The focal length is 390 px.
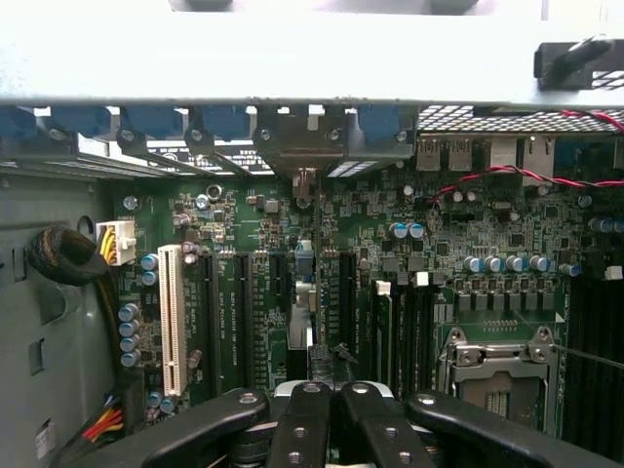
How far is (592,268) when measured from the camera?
231mm

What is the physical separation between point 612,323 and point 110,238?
0.981 feet

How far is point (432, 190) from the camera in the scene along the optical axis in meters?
0.225

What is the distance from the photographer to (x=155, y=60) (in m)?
0.072

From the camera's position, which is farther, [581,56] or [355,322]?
[355,322]

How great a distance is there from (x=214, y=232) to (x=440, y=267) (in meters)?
0.137

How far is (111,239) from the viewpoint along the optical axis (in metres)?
0.199

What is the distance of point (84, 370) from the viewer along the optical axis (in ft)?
0.662

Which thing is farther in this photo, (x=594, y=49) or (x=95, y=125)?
(x=95, y=125)

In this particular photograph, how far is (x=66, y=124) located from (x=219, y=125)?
0.138ft

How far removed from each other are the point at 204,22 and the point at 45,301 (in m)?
0.159

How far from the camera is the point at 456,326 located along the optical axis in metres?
0.235

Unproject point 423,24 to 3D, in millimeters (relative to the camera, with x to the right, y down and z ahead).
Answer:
(22, -41, 73)

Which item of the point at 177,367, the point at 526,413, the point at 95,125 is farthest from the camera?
the point at 526,413

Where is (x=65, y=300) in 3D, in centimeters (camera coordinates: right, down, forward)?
(-11.8, 3.0, 18.3)

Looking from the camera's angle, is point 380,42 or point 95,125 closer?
point 380,42

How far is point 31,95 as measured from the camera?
73 mm

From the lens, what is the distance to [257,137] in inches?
4.49

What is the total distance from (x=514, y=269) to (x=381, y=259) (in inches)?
3.14

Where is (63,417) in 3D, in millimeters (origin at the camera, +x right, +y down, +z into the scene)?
(-121, 88, 186)

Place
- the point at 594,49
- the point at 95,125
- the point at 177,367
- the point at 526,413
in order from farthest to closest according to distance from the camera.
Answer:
the point at 526,413
the point at 177,367
the point at 95,125
the point at 594,49

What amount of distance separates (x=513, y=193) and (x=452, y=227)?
0.042 metres

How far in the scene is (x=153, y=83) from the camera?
73mm
